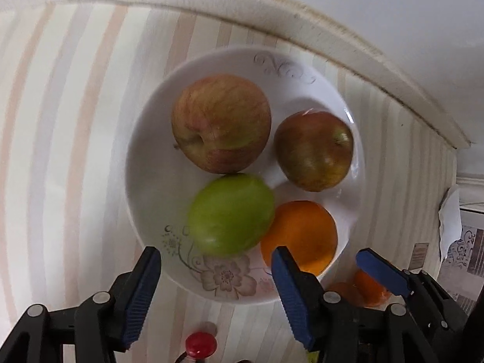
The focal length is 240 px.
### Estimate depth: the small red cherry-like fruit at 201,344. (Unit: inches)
7.4

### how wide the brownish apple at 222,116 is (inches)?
2.4

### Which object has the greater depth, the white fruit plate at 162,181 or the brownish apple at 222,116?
white fruit plate

